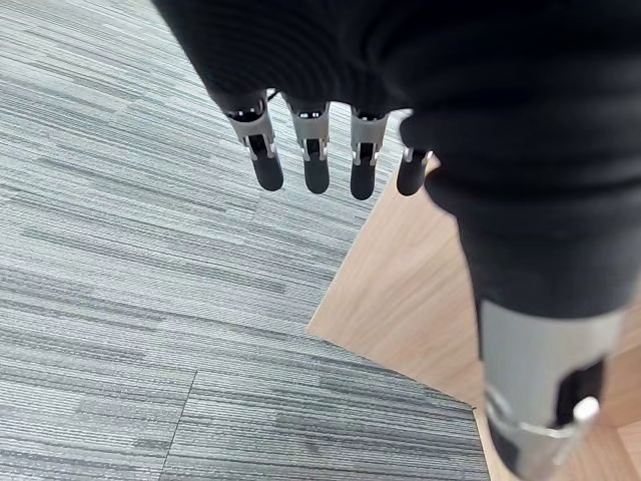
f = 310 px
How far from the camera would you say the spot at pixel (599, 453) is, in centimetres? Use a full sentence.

The camera is separated from the spot at pixel (599, 453) by 61 cm.

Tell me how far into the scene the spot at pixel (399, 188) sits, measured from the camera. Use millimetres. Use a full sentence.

In camera coordinates, the spot at pixel (399, 188) has a depth of 178 mm.

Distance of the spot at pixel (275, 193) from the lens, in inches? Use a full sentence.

The z-distance from the camera to the spot at pixel (275, 193) is 33 in.

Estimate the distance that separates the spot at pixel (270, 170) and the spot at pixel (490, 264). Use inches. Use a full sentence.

The spot at pixel (270, 170) and the spot at pixel (490, 264) sit about 5 in from each other.

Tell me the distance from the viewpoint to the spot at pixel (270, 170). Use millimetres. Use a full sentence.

From the lens, the spot at pixel (270, 170) is about 159 mm away.

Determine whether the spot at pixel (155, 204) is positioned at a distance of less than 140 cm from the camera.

Yes

